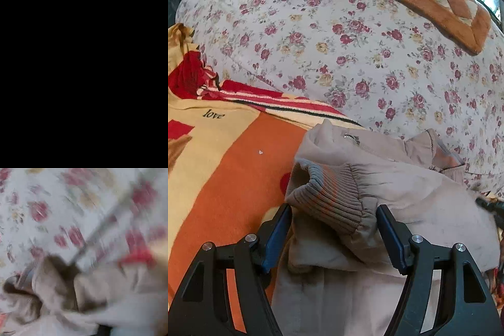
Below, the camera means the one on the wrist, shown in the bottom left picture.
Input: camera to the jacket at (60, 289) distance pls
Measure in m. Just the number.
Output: 0.18
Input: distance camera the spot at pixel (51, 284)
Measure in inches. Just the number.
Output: 7
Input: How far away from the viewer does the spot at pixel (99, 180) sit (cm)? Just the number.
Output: 15
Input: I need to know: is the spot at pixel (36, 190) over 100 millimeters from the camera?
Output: Yes.
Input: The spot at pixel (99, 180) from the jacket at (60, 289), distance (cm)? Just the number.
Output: 13
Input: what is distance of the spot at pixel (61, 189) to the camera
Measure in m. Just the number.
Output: 0.17
